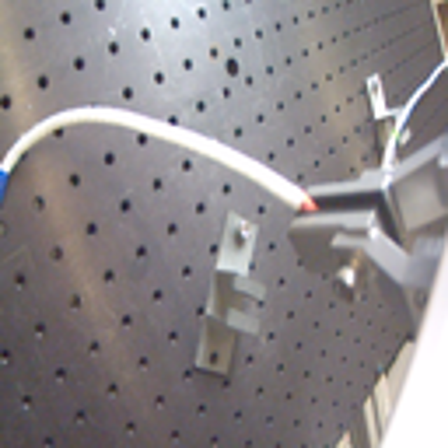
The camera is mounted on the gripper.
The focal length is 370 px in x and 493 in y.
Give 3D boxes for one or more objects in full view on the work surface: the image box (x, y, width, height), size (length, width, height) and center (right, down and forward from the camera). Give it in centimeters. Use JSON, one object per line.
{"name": "metal bracket", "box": [196, 214, 70, 160], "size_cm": [8.9, 3.1, 2.9], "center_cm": [0.8, 4.0, 26.1]}

